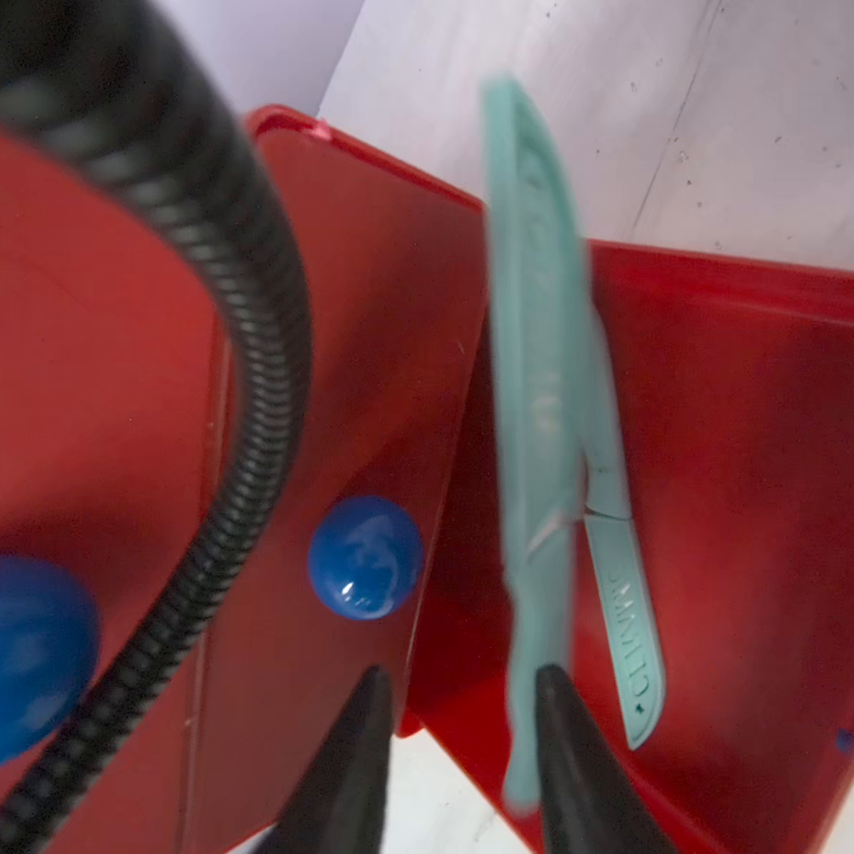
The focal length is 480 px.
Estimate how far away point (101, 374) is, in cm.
7.5
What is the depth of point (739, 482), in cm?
16.3
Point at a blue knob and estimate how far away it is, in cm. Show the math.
Pixel: (368, 544)
Endpoints: (308, 557), (423, 557)
Size in pixels = 423 - 308 = 115 px
True size: about 2.6 cm
Distance from the camera = focal length * true size / size in pixels = 480 * 2.6 / 115 = 10.9 cm
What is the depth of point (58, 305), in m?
0.070
